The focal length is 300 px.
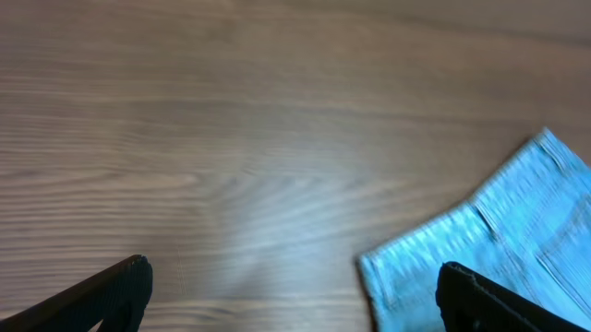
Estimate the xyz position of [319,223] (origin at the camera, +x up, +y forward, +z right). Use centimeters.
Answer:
(-6.1, 32.4, 2.4)

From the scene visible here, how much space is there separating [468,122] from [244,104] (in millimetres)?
303

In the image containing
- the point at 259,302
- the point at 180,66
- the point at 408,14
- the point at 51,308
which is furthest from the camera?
the point at 408,14

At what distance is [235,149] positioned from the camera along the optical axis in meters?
0.331

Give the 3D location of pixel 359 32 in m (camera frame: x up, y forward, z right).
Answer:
(0.188, 0.418, 0.088)

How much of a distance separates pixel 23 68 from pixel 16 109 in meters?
0.047

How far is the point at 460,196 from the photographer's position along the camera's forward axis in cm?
37.1

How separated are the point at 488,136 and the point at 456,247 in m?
0.170

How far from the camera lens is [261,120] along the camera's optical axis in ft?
1.142

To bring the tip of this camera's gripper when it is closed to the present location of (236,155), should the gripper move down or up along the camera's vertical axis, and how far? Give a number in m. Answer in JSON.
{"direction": "up", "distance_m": 0.046}

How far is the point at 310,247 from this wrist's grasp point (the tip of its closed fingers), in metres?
0.226

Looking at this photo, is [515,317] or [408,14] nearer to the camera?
[515,317]

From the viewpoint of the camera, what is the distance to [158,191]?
11.86 inches

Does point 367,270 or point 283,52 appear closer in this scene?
point 367,270

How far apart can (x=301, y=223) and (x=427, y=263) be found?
147 mm

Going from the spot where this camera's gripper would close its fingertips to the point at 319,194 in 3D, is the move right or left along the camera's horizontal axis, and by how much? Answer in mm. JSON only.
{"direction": "right", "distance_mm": 26}

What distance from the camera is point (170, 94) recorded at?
335 millimetres

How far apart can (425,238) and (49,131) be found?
0.413m

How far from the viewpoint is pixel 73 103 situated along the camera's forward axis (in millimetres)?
311

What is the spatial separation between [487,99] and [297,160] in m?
0.301

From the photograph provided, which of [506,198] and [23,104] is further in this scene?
[506,198]

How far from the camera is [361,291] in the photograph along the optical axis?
312 millimetres

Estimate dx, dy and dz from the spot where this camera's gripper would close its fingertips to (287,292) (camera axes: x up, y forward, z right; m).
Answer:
(-0.091, 0.201, -0.008)

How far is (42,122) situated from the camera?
29.9 centimetres

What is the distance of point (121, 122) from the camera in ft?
1.033

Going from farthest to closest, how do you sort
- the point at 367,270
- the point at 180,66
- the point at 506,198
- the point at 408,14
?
1. the point at 408,14
2. the point at 506,198
3. the point at 180,66
4. the point at 367,270

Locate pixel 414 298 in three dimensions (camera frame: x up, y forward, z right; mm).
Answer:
(-140, 316, 124)
